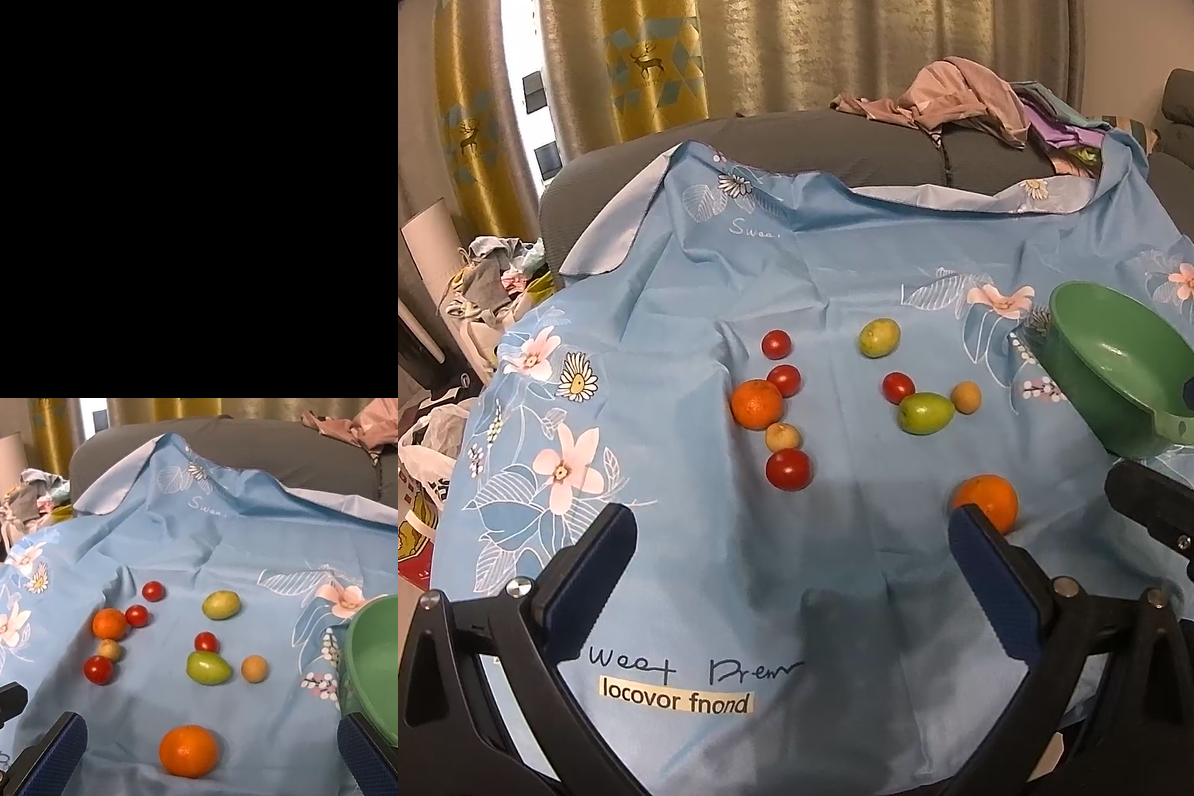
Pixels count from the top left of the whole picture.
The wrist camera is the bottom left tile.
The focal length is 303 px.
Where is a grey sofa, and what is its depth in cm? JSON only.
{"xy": [263, 443], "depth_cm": 56.0}
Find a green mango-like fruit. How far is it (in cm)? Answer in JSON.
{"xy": [208, 667], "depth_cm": 28.8}
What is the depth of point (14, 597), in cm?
40.9
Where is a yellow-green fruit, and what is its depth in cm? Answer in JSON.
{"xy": [221, 605], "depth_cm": 35.5}
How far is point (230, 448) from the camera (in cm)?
56.4
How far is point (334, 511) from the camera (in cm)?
56.0
